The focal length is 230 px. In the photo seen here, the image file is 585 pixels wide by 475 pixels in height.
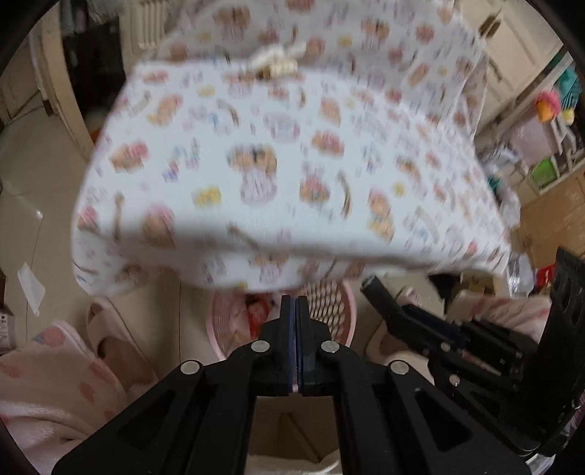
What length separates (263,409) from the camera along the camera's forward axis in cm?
44.0

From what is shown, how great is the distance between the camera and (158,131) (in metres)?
0.144

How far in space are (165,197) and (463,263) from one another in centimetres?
32.8

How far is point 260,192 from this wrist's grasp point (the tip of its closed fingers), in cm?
7.5

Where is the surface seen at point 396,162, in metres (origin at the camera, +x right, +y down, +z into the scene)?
(0.112, -0.087, 0.209)

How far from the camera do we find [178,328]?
1.504ft

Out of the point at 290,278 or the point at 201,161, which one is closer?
the point at 201,161

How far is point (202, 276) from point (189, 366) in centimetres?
13.7

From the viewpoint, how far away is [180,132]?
149 millimetres

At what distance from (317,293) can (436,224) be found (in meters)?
0.299

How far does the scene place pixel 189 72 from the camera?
0.597ft

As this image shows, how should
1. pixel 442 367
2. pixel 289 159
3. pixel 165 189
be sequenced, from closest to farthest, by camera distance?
pixel 442 367 → pixel 165 189 → pixel 289 159

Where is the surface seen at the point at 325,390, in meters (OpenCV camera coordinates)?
(0.012, 0.051, 0.066)

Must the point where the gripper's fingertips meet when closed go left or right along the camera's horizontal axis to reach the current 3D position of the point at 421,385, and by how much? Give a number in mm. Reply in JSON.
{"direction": "right", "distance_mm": 43}

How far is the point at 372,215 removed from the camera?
0.169 m

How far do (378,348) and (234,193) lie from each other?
59.3 cm

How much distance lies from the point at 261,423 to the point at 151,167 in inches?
22.86

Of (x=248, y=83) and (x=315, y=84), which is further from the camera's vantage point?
(x=315, y=84)

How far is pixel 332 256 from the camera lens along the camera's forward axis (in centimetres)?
18.2

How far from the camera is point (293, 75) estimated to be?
223 mm

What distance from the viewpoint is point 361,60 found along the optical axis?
0.215m

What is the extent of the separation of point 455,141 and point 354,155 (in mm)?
313

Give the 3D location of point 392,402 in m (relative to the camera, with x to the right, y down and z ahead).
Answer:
(0.033, 0.051, 0.053)

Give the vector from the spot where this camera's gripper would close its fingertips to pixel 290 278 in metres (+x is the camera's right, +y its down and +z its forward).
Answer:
(-0.001, 0.004, 0.112)

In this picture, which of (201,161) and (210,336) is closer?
(201,161)

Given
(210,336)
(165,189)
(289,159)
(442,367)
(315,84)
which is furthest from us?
(210,336)

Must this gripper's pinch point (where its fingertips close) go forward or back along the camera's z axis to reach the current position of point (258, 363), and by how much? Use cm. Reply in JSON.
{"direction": "back", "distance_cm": 5.9}
